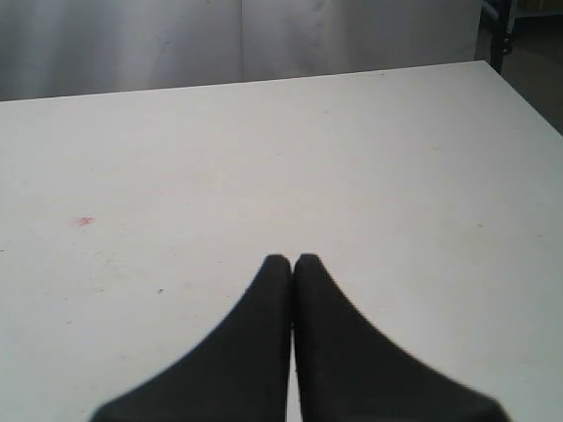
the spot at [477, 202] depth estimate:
418 mm
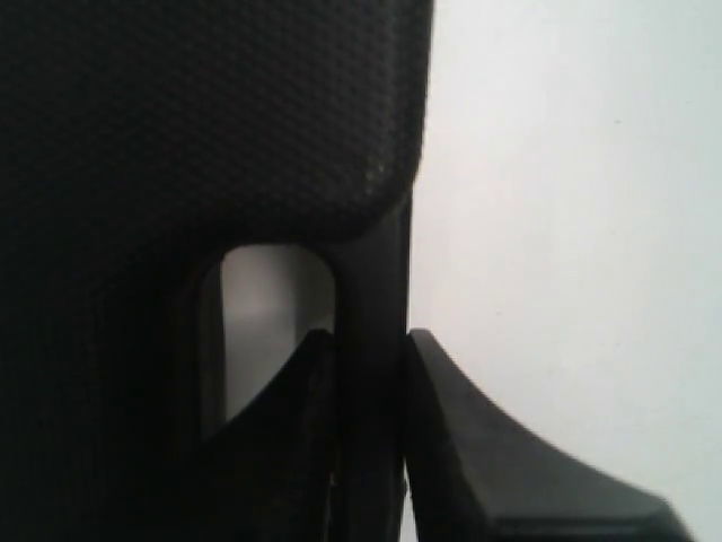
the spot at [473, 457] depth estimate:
68 mm
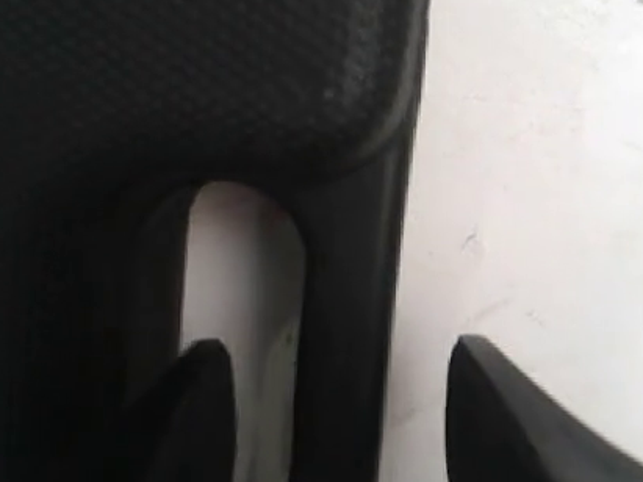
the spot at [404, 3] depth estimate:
84 mm
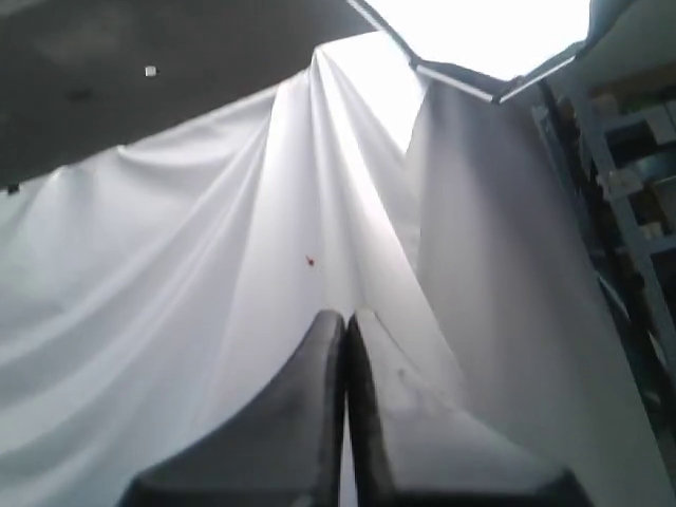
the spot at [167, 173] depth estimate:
823 mm
